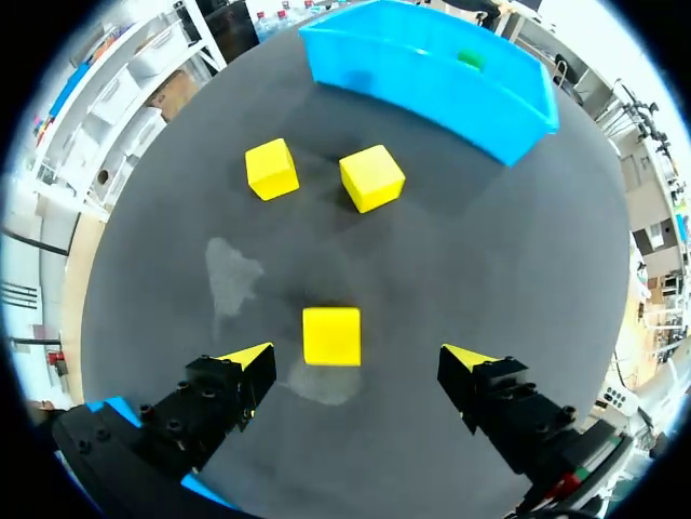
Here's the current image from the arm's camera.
How far back from the lens is point (406, 131)? Roughly is fine. Point (406, 131) sits 7 inches from the camera.
Estimate the camera's range to point (515, 298). Roughly is fine. The distance from the camera to point (515, 298) is 6 inches.
Estimate the camera's range to point (550, 266). Roughly is fine. The camera's distance to point (550, 266) comes out to 6 inches.
Estimate depth: point (397, 170). Roughly is fine. Looking through the camera, point (397, 170) is about 5 inches away.
Who is nearer to the camera, point (484, 387) or point (244, 331)? From the camera's viewpoint, the closer of point (484, 387) and point (244, 331) is point (484, 387).
